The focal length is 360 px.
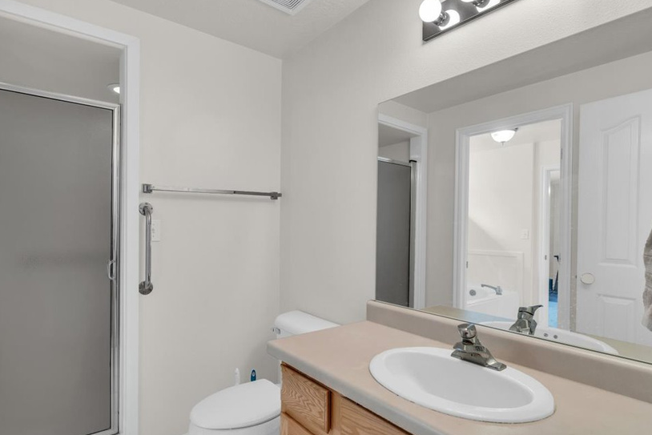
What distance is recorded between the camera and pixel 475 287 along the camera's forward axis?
4.44ft

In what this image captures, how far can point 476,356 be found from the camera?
3.45 feet

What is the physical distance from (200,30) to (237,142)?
0.65m

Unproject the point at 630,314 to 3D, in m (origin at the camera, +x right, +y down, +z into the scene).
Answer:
(0.81, 0.26, 0.99)

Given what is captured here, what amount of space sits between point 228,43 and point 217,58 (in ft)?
0.41

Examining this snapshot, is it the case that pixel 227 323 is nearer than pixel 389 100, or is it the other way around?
pixel 389 100

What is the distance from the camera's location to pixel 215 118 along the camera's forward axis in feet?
6.82

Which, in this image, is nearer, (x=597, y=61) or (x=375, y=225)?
(x=597, y=61)

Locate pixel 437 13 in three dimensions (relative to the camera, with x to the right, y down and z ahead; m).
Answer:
(0.41, -0.76, 1.40)

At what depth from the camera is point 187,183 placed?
197cm

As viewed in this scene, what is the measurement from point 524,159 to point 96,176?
1857mm

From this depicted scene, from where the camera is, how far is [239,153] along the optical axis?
2172 millimetres

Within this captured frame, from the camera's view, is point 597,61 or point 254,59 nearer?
point 597,61

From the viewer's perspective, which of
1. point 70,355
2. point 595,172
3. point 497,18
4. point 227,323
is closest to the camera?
point 595,172

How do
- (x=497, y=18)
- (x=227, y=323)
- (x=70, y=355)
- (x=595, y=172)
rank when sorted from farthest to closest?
(x=227, y=323), (x=70, y=355), (x=497, y=18), (x=595, y=172)

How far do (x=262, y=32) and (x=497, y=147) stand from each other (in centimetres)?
145

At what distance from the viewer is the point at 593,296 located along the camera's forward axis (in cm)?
106

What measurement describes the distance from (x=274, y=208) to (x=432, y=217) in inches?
44.6

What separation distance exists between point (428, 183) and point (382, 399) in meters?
0.93

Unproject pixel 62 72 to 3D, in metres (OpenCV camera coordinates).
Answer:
(-1.62, -0.88, 2.13)

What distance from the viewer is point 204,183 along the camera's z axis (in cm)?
203

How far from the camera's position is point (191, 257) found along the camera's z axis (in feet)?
6.50

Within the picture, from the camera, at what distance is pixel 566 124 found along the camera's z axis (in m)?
1.13
